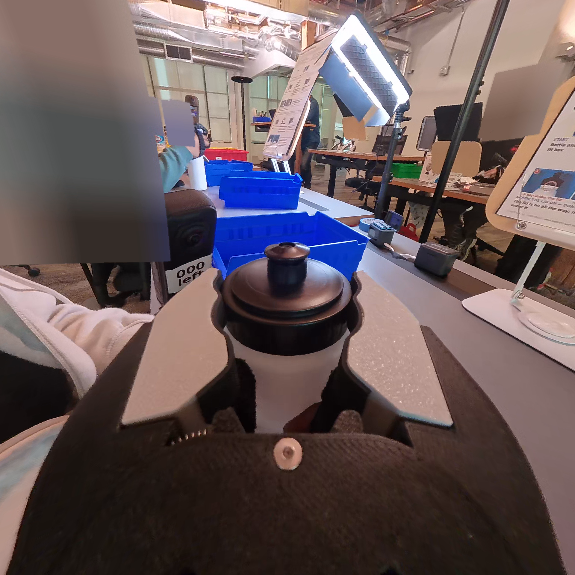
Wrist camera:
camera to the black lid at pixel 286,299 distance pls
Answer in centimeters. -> Close to 10.8 cm.
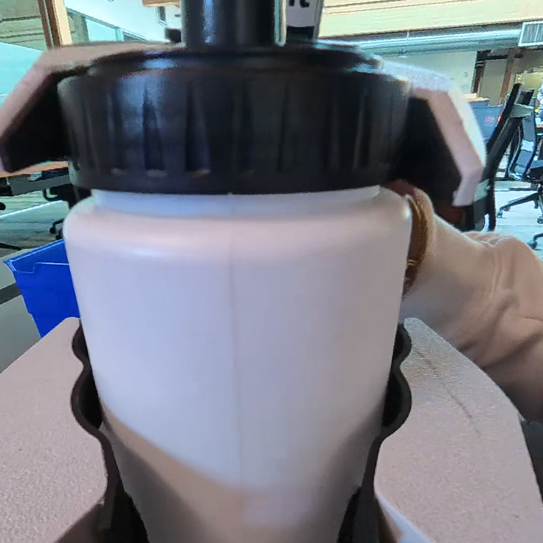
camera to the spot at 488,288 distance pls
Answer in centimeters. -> Close to 26.9 cm.
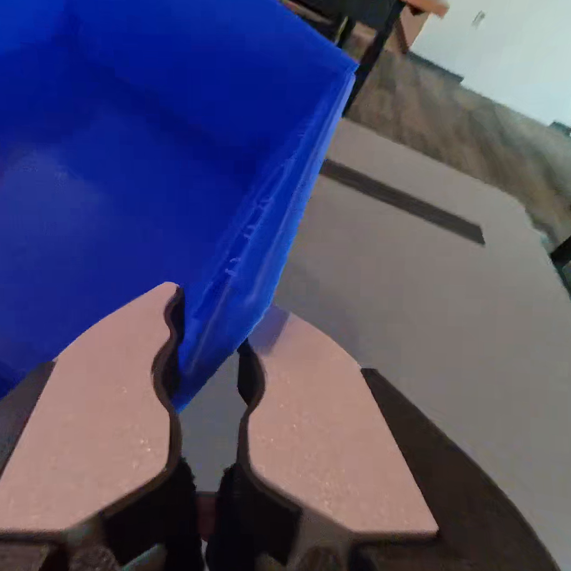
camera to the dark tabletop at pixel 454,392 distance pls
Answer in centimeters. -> Close to 34.9 cm.
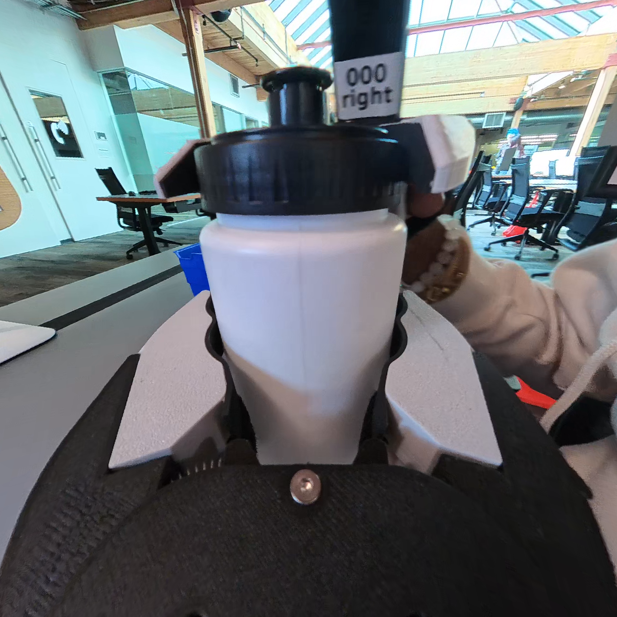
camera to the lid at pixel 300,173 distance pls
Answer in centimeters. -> Close to 5.9 cm.
